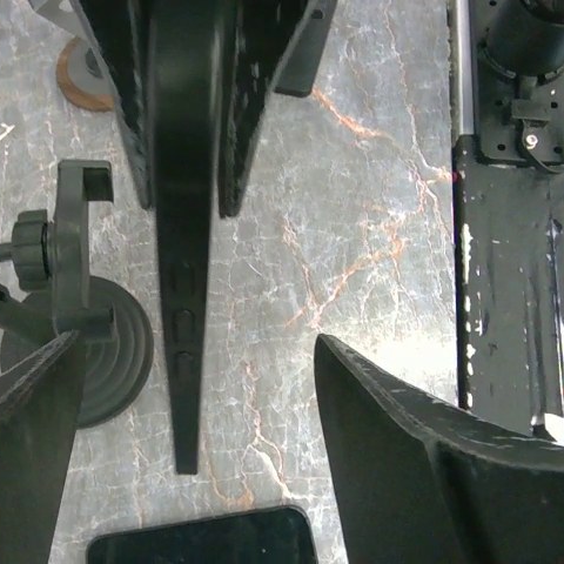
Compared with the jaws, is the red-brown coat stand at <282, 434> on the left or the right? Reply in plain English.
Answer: I don't see the red-brown coat stand anywhere in the frame.
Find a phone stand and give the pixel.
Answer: <79, 270>
